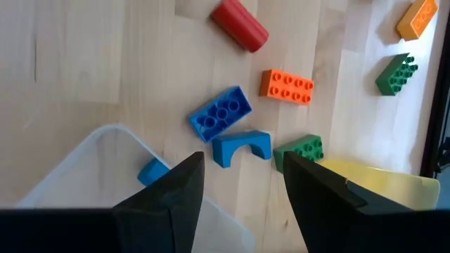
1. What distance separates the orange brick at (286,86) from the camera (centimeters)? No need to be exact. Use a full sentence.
From the lens, the orange brick at (286,86) is about 27 centimeters away.
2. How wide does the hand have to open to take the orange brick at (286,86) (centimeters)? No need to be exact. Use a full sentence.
In reality, the orange brick at (286,86) is 3 centimeters wide.
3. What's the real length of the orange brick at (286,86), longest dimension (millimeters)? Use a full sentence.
The physical length of the orange brick at (286,86) comes to roughly 68 millimeters.
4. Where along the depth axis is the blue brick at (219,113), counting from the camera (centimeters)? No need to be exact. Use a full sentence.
The blue brick at (219,113) has a depth from the camera of 25 centimeters.
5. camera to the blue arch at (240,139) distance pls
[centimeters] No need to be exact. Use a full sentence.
The camera sees the blue arch at (240,139) at a depth of 25 centimeters.
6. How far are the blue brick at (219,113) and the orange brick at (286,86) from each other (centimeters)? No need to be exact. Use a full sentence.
The segment joining the blue brick at (219,113) and the orange brick at (286,86) has a length of 9 centimeters.
